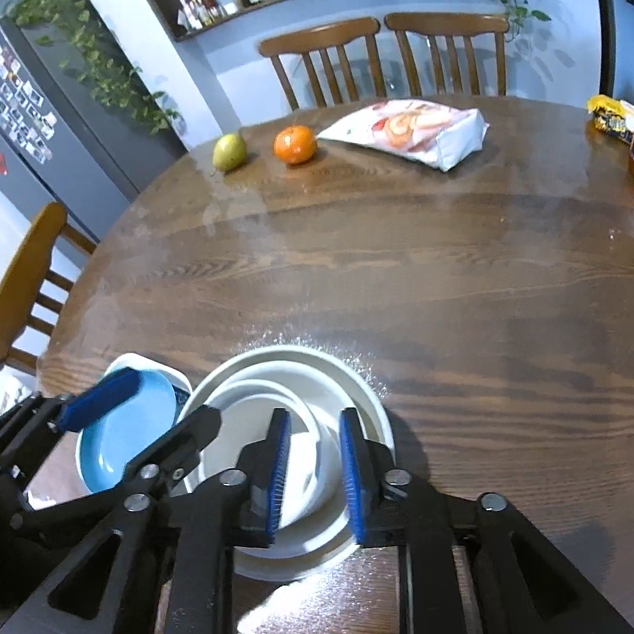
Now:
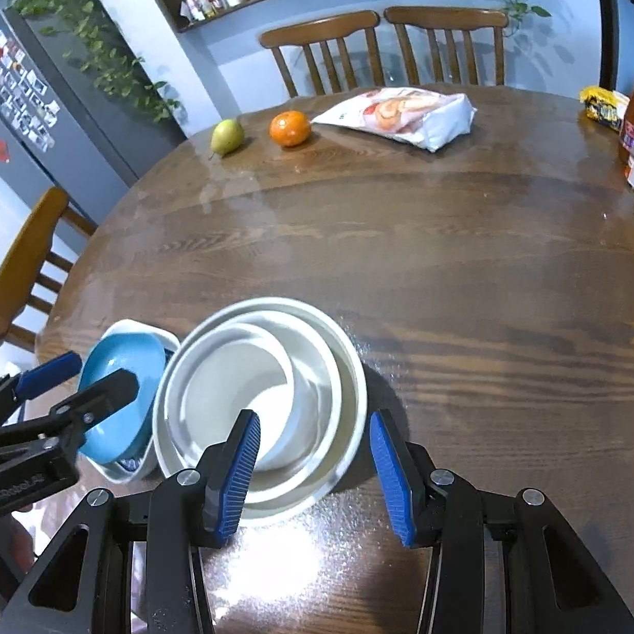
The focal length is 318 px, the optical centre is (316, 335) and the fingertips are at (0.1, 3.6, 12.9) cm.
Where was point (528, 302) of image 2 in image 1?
[548, 336]
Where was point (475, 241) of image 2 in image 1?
[493, 271]
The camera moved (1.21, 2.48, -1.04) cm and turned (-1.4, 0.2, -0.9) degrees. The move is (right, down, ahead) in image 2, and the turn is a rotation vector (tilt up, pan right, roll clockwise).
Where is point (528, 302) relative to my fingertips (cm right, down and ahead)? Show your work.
Match in image 1: (548, 336)
Lens distortion: too large to triangulate
Estimated depth ≈ 20.8 cm
Right of the camera ≈ 16.6 cm
Down from the camera ≈ -2.6 cm
Offset = (right, down, depth) - fingertips = (16.6, -2.6, 20.8) - (0.1, 3.6, 12.9) = (16.5, -6.2, 7.9) cm
Between the fingers? no
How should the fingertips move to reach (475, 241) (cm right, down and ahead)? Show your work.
Match in image 1: (493, 271)
Lens distortion: too large to triangulate
Estimated depth ≈ 24.8 cm
Right of the camera ≈ 14.1 cm
Down from the camera ≈ -8.3 cm
Offset = (right, down, depth) - fingertips = (14.1, -8.3, 24.8) - (0.1, 3.6, 12.9) = (14.0, -11.9, 11.9) cm
Between the fingers? no
